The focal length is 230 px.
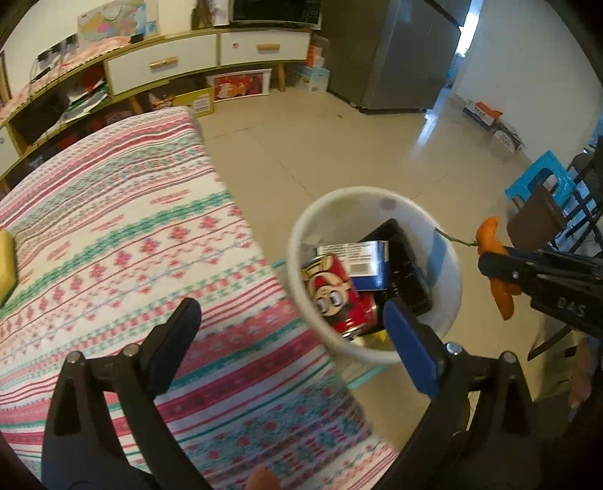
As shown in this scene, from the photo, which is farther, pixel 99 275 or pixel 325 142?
pixel 325 142

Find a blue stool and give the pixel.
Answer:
(539, 181)

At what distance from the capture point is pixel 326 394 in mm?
124

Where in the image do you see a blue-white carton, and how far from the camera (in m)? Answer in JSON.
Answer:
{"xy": [358, 260], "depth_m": 0.252}

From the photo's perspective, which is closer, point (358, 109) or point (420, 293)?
point (420, 293)

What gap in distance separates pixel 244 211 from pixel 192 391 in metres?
0.523

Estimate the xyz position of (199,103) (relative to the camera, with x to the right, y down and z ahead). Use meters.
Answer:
(-0.394, -0.572, 0.818)

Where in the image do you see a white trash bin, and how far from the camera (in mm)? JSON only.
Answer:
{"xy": [444, 276], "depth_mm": 213}

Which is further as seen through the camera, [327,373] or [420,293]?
[420,293]

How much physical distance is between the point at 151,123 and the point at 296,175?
1.603ft

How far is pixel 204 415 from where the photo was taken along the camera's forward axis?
0.339ft

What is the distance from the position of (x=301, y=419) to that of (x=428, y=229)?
0.233m

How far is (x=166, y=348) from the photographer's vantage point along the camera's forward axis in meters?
0.070

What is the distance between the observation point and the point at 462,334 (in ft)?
1.523

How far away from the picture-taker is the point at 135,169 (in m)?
0.213

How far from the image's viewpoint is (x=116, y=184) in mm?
198

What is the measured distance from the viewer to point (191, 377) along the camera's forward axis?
0.116 m

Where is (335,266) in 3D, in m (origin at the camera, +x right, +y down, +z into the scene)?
(0.046, 0.031, 0.239)

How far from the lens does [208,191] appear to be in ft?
0.698

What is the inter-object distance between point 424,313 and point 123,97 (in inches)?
44.68
